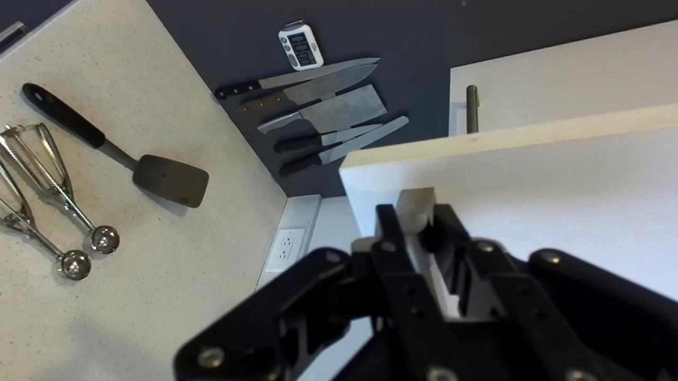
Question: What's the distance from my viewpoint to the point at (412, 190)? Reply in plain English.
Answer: About 18.8 centimetres from the camera.

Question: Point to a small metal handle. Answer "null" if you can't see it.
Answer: (417, 207)

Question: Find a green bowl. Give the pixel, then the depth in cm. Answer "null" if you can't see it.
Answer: null

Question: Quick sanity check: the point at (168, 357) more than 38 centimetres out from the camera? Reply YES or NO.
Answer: YES.

